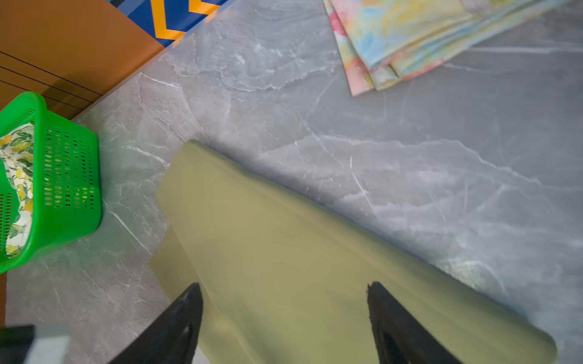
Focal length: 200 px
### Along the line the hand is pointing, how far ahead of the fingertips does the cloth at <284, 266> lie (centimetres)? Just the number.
10.1

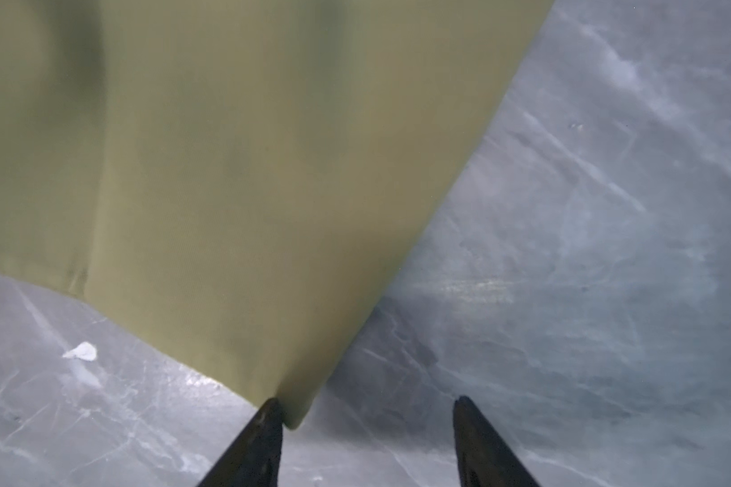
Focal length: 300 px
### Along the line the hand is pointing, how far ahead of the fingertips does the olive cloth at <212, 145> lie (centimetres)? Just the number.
4.3

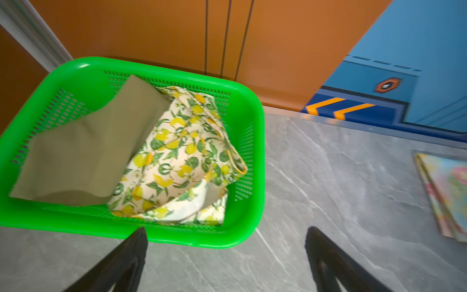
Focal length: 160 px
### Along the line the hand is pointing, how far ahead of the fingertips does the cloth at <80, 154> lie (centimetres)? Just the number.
17.2

